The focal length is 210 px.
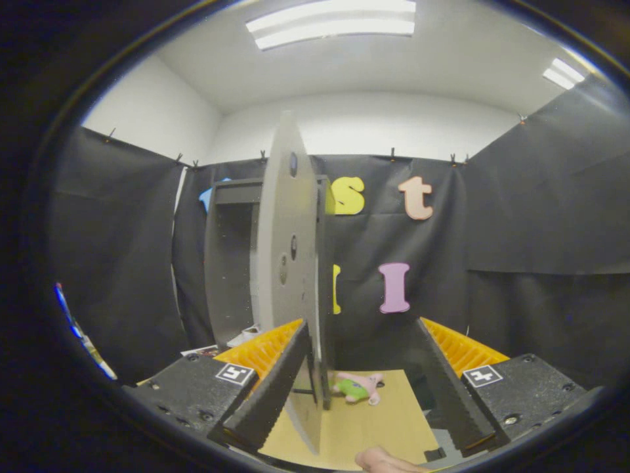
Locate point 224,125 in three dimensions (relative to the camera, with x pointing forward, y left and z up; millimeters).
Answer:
(1900, 1057, 1354)

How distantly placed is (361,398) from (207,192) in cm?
154.3

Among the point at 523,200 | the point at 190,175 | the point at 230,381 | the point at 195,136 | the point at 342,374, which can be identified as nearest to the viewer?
the point at 230,381

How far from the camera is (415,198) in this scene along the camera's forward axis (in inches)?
41.97

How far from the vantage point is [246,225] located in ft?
2.98

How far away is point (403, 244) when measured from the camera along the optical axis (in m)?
1.06

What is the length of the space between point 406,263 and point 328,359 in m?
0.69

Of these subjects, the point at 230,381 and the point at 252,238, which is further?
the point at 252,238

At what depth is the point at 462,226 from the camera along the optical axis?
0.97m

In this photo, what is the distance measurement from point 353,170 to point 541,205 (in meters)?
0.98

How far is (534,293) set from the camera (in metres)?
0.46

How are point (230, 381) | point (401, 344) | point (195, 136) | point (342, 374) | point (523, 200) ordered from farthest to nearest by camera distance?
point (195, 136), point (401, 344), point (342, 374), point (523, 200), point (230, 381)

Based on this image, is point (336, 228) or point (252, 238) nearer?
point (252, 238)

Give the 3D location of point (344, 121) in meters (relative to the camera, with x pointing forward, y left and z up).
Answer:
(1.619, -0.202, 1.155)

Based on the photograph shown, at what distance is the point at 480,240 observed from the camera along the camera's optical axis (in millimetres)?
827

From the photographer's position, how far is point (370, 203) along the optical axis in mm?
1119

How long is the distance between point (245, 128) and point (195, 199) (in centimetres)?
106.3

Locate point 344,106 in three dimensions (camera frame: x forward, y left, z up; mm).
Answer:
(1659, -199, 1394)

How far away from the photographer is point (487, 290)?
748mm

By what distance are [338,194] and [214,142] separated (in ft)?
5.43

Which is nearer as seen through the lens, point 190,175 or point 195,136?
point 190,175

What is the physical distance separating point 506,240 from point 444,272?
0.41 m

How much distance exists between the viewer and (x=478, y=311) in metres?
0.80
